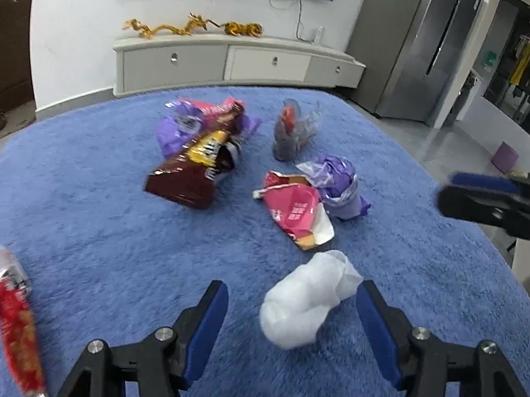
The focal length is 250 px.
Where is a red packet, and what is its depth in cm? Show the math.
Pixel: (290, 198)
Edge pixels: (278, 224), (317, 190)
Span in the image = sqrt((317 - 278)^2 + (224 - 190)^2) = 52 px
True span ≈ 3.7 cm
Distance from the camera = focal length * true span / span in the image = 250 * 3.7 / 52 = 17.8 cm
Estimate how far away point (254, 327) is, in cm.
13.6
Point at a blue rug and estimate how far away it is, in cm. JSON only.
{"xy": [116, 259], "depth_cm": 13.6}
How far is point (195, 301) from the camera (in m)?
0.14
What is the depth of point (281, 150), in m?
0.23
